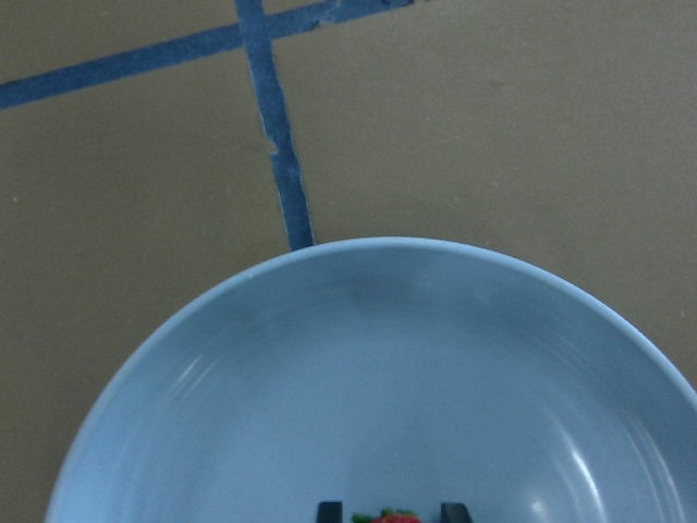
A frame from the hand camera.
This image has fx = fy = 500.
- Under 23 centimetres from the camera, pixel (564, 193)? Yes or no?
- Yes.
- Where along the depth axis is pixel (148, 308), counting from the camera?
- 17 centimetres.
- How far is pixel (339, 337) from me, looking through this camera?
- 16 centimetres.
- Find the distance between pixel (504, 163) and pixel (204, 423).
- 13 centimetres.
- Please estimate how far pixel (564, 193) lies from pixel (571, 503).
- 10 centimetres.
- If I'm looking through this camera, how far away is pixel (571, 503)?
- 15 centimetres.
